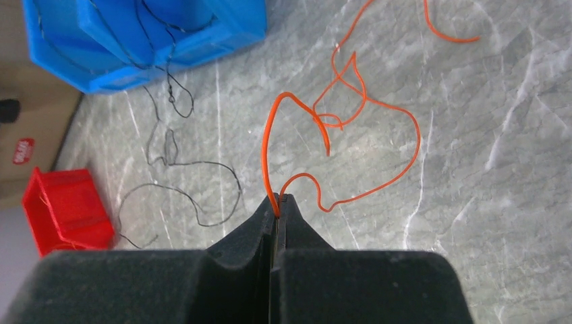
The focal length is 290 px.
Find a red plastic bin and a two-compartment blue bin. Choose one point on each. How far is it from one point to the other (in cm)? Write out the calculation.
Red plastic bin: at (68, 219), depth ~ 48.5 cm
Two-compartment blue bin: at (108, 43), depth ~ 30.4 cm
Offset across the image ~ 28.5 cm
Depth offset = 48.5 - 30.4 = 18.1 cm
Total distance = sqrt(offset across the image**2 + depth offset**2) = sqrt(28.5**2 + 18.1**2) = 33.8 cm
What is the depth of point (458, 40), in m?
0.213
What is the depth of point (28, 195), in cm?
53.4
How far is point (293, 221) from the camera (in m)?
0.100
